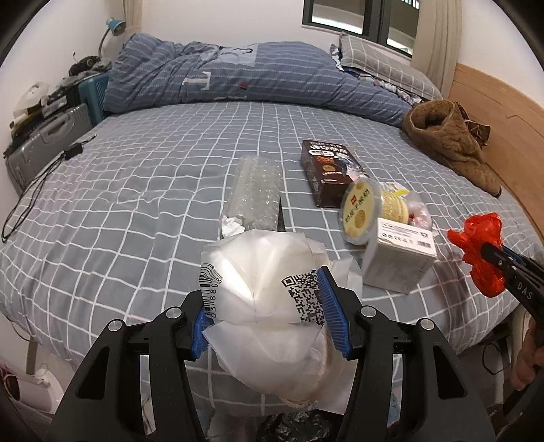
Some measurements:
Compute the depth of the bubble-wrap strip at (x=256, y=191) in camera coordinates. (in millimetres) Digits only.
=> 268
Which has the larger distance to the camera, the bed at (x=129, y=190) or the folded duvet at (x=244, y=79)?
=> folded duvet
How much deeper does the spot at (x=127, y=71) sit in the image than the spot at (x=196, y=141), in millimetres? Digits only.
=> 87
